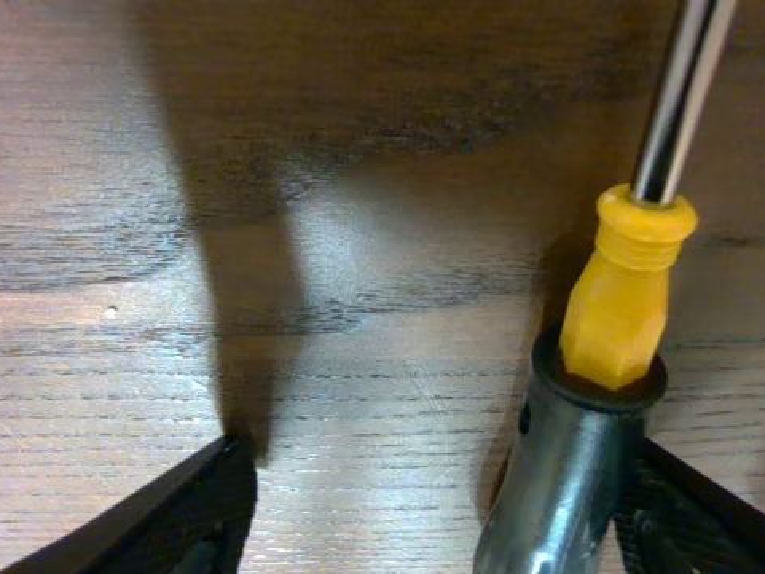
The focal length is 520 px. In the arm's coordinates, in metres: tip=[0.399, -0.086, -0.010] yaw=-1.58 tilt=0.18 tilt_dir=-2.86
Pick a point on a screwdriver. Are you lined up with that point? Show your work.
Screwdriver: pixel (598, 377)
Where the gripper would land: (420, 458)
Gap right in the image: about 0.021 m
Gap up in the image: about 0.036 m
Image right, in the arm's axes = (cos(yaw), sin(yaw)) = (cos(-1.58), sin(-1.58)) = (-0.009, -1.000)
Image up, in the arm's axes = (-sin(yaw), cos(yaw)) = (1.000, -0.009)
Move = gap right * image right + gap up * image up = 0.021 * (-0.009, -1.000) + 0.036 * (1.000, -0.009) = (0.036, -0.021) m
Goal = tip + move = (0.399, -0.086) + (0.036, -0.021) = (0.435, -0.107) m
Length of the move = sqrt(0.036^2 + (-0.021)^2) = 0.042 m
Lined up (within 0.02 m)? 0.042 >= 0.02, so no
